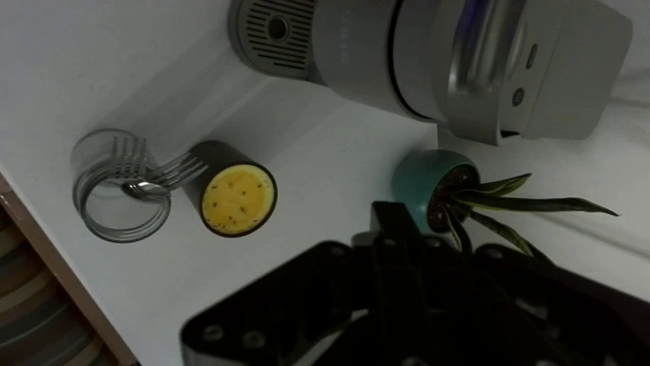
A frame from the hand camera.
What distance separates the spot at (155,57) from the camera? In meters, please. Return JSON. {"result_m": 0.41}
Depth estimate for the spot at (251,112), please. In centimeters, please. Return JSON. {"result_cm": 49}
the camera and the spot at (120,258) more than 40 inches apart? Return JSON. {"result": false}
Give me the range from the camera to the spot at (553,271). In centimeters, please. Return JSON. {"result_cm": 11}
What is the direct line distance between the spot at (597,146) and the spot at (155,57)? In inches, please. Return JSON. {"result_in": 28}
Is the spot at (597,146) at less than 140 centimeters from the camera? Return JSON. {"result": true}
